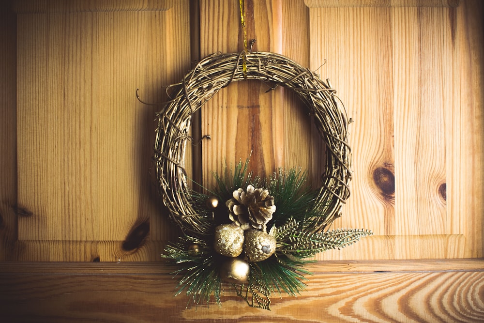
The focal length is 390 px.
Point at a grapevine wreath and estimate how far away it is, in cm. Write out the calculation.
Location: (246, 203)
Opposite edges: (248, 304), (256, 52)
Size in pixels = √((256 - 248)² + (304 - 52)²) = 252 px
True size ≈ 30.4 cm
Distance = focal length · true size / size in pixels = 390 · 30.4 / 252 = 47.0 cm
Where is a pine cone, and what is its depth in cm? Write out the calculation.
Location: (251, 207)
Opposite edges: (228, 209), (275, 206)
Size in pixels = √((275 - 228)² + (209 - 206)²) = 47 px
True size ≈ 5.3 cm
Distance = focal length · true size / size in pixels = 390 · 5.3 / 47 = 44.0 cm
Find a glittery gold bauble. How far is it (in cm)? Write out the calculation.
Location: (259, 245)
Opposite edges: (245, 235), (271, 254)
Size in pixels = √((271 - 245)² + (254 - 235)²) = 32 px
True size ≈ 3.6 cm
Distance = focal length · true size / size in pixels = 390 · 3.6 / 32 = 43.9 cm
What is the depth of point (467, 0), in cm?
51.7
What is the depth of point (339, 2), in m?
0.51
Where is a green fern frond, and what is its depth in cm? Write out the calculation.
Location: (313, 240)
Opposite edges: (276, 240), (371, 233)
Size in pixels = √((371 - 276)² + (240 - 233)²) = 95 px
True size ≈ 10.8 cm
Distance = focal length · true size / size in pixels = 390 · 10.8 / 95 = 44.3 cm
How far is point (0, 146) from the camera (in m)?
0.53
